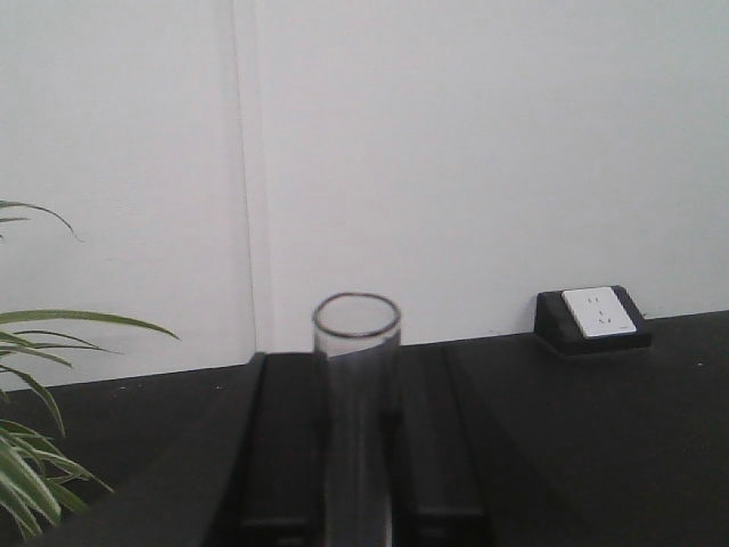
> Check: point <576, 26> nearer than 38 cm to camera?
no
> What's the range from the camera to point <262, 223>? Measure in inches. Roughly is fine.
30 in
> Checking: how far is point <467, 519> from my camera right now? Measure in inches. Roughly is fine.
3 in
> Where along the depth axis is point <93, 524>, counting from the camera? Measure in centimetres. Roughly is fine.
6 cm
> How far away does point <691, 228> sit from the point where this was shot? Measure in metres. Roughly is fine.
0.93 m
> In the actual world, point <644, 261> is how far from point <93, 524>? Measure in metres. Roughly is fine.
1.00 m
